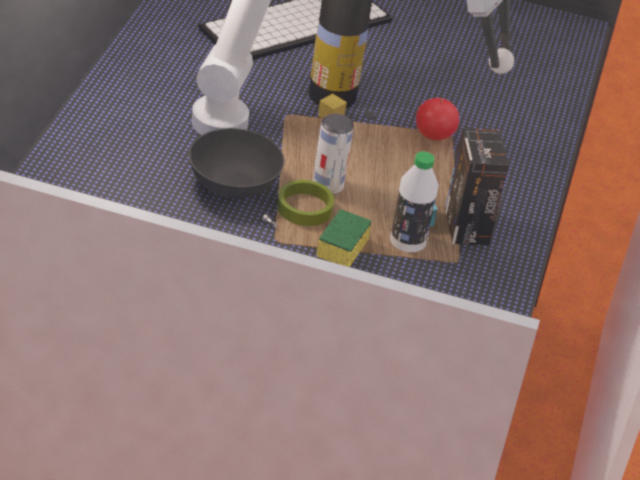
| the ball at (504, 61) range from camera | 8.3 feet |
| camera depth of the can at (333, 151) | 8.5 feet |
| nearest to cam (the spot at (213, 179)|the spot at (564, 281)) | The spot at (213, 179) |
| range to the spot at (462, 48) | 10.0 feet |
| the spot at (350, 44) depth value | 9.1 feet |
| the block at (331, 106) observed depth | 9.2 feet |
